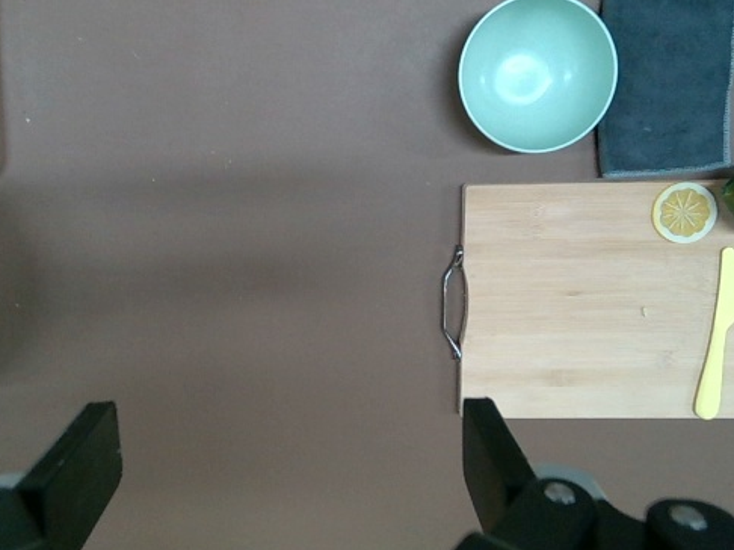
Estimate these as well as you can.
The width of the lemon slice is 0.059 metres.
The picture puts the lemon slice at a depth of 0.541 metres.
